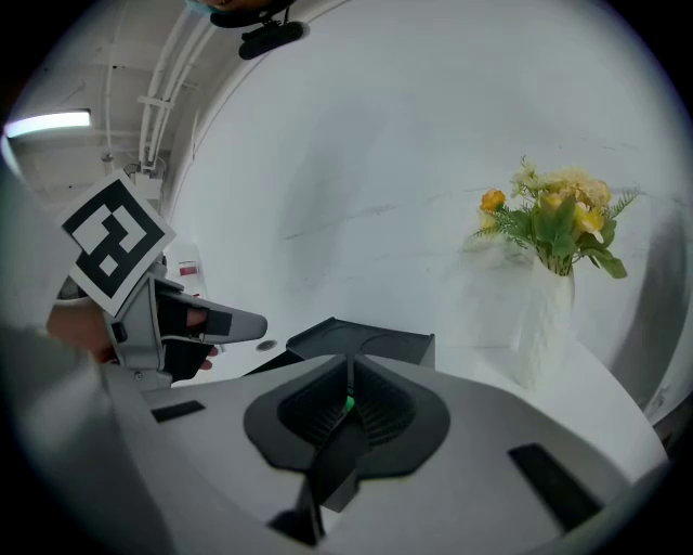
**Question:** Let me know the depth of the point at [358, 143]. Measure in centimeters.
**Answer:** Approximately 32.2 centimeters

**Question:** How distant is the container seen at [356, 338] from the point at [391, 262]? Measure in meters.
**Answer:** Approximately 0.170 meters

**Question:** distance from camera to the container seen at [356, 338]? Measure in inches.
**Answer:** Approximately 11.8 inches

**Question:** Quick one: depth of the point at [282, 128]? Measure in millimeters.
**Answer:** Approximately 423 millimeters

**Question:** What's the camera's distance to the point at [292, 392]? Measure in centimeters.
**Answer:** Approximately 6.0 centimeters

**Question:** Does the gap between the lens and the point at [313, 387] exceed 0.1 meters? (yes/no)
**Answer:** No

